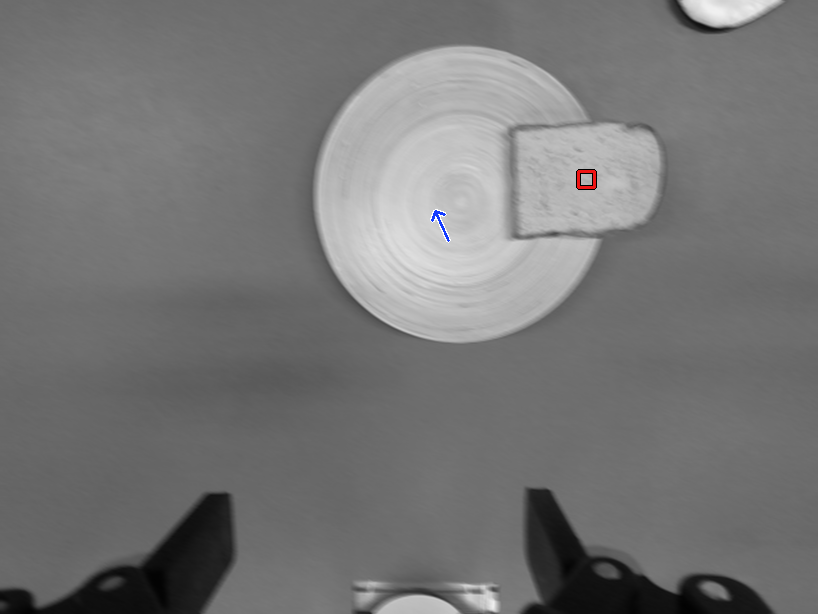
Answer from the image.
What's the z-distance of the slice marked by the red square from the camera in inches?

19.3

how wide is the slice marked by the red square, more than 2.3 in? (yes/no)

Yes

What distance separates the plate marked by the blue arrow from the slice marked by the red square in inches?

6.3

